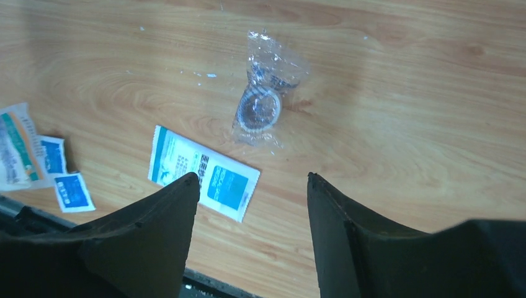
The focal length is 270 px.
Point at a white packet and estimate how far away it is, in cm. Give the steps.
Pixel: (22, 154)
Edge pixels: (18, 104), (26, 188)
Size in pixels = sqrt((26 - 18)^2 + (188 - 104)^2) = 84 px
Physical size: about 9.9 cm
Distance from the camera = focal length * physical size / size in pixels = 270 * 9.9 / 84 = 31.8 cm
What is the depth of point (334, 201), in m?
0.097
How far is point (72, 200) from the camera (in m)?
0.306
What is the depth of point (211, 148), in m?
0.234
